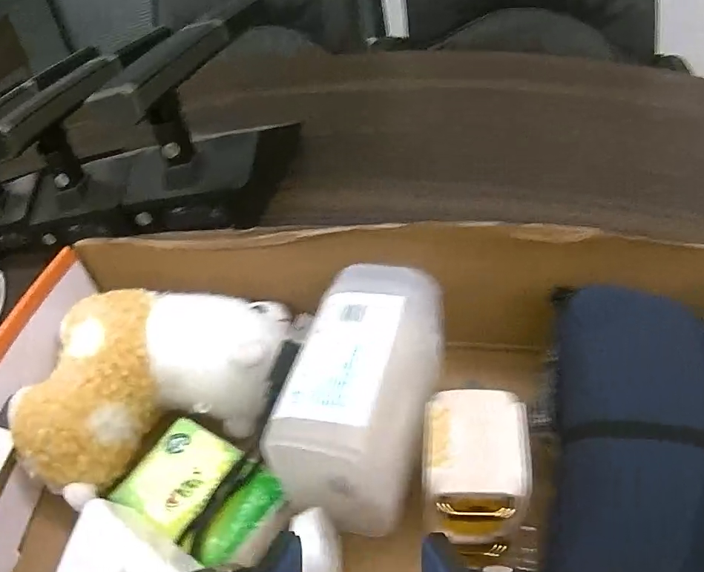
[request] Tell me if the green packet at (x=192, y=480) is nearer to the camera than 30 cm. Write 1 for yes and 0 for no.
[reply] 1
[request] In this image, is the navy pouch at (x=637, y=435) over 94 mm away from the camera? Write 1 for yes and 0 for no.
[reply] 1
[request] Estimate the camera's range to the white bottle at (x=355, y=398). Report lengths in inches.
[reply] 6.6 in
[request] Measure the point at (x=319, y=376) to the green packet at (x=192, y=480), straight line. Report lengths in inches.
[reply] 2.9 in
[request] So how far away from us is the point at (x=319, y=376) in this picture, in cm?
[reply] 17.7 cm
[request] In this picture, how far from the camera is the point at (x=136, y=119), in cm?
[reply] 28.6 cm
